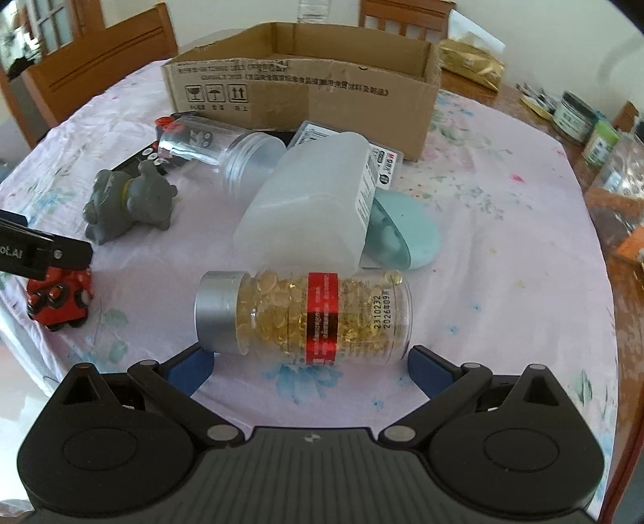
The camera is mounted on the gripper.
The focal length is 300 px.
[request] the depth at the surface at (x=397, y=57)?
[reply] ~33.2 centimeters
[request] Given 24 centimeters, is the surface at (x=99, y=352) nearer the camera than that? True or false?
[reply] True
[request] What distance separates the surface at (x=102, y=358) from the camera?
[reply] ~14.1 centimeters
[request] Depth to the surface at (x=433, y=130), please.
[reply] ~27.5 centimeters
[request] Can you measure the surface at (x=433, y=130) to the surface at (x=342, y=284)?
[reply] ~24.6 centimeters
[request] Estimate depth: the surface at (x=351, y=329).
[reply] ~12.2 centimeters
